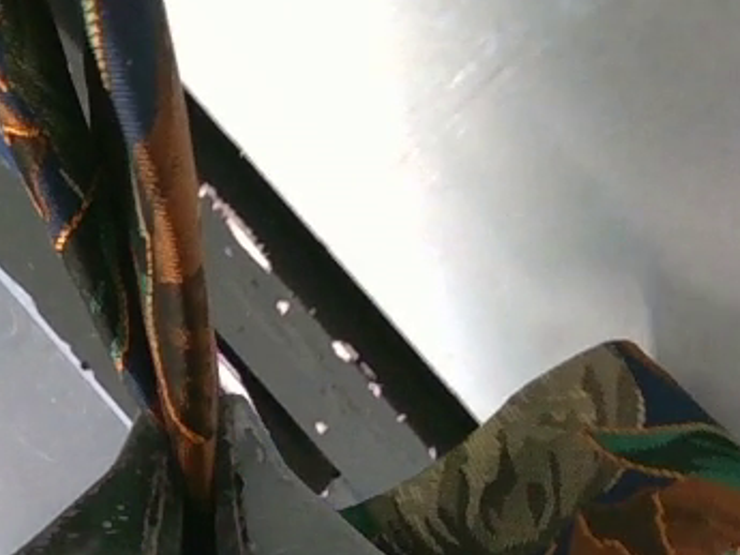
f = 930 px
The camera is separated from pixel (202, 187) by 212mm.
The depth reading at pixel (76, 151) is 90mm.
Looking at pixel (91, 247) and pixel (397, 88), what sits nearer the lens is pixel (91, 247).
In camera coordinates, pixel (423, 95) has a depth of 161mm.
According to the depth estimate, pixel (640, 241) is 153mm from the camera.
